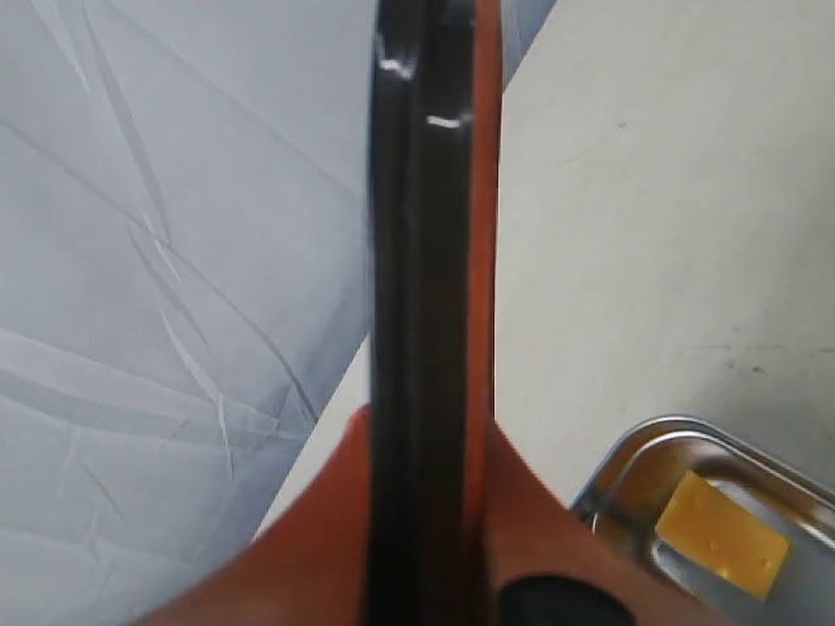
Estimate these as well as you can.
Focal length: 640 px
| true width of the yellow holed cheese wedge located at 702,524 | 3 centimetres |
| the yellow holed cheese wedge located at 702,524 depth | 30 centimetres |
